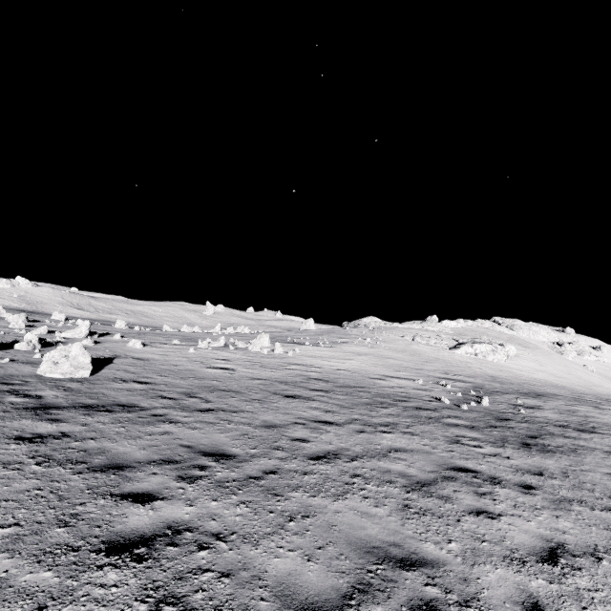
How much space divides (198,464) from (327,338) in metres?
34.3

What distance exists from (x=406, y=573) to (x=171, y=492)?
11.7 ft

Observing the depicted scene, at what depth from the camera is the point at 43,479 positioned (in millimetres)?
4699

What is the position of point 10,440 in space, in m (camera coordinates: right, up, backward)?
(-5.60, -2.57, -5.81)

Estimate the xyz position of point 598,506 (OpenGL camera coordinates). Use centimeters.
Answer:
(614, -422, -641)

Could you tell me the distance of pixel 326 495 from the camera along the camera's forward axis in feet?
17.6

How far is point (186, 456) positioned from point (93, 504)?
1.97 metres

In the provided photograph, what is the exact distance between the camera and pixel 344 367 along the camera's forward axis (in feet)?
74.1

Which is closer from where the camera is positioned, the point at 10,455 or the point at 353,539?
the point at 353,539

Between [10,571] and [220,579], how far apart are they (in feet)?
6.81

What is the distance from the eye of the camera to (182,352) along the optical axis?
21.1 metres

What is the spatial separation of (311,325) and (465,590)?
61973mm

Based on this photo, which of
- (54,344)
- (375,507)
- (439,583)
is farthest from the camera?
(54,344)

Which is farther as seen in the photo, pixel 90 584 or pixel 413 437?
pixel 413 437

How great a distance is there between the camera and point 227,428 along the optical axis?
809 cm

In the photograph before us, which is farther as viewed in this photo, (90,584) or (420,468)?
(420,468)

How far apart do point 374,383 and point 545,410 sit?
9.02 m

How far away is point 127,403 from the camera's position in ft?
29.8

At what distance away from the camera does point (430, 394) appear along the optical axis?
1680 cm

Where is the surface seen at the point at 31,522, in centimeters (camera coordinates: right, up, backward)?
(-338, -268, -377)

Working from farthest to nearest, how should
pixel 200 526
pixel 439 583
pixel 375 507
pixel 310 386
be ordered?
pixel 310 386, pixel 375 507, pixel 200 526, pixel 439 583

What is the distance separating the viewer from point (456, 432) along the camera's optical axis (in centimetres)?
1049

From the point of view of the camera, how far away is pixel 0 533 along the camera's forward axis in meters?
3.54
